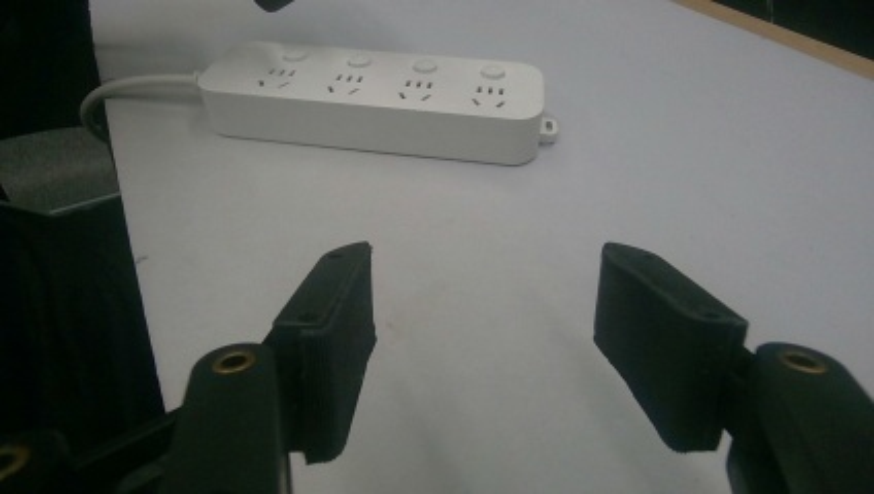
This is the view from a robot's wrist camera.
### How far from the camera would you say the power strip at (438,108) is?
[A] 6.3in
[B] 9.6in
[B]

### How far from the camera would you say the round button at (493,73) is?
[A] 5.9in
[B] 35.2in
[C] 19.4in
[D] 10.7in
[D]

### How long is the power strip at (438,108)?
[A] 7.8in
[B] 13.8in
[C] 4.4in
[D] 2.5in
[A]

